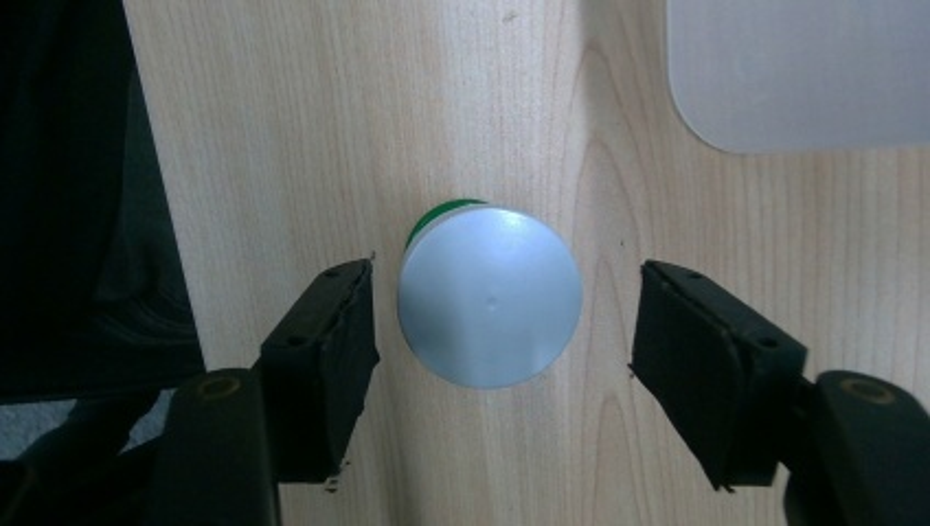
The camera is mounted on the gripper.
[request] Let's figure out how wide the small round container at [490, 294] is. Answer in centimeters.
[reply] 3.8
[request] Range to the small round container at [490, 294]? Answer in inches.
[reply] 4.0
